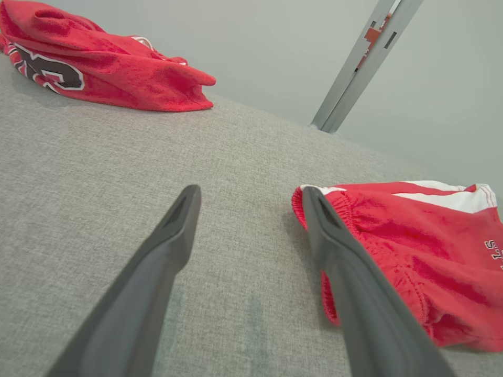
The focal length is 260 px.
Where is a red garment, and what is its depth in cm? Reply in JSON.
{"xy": [98, 67], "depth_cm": 21.9}
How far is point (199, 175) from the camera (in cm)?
21.5
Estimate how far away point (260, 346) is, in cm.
13.7
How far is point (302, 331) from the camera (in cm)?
14.9
